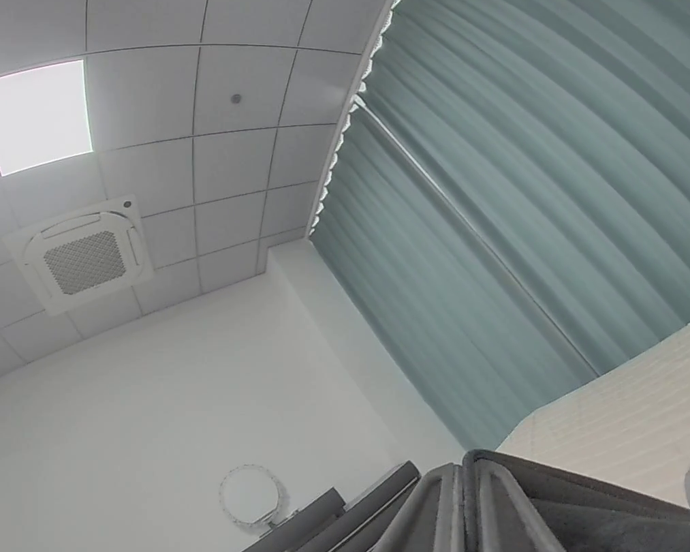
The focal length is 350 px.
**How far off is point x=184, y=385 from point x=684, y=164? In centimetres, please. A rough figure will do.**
It's about 386 centimetres.

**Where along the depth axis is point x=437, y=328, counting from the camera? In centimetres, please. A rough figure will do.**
Approximately 265 centimetres.

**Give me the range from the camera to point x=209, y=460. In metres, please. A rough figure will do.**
I'd say 2.80 metres.

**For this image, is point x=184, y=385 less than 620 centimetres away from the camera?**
Yep

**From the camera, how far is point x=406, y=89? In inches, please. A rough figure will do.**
86 inches, roughly.

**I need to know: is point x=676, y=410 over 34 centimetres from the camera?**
Yep

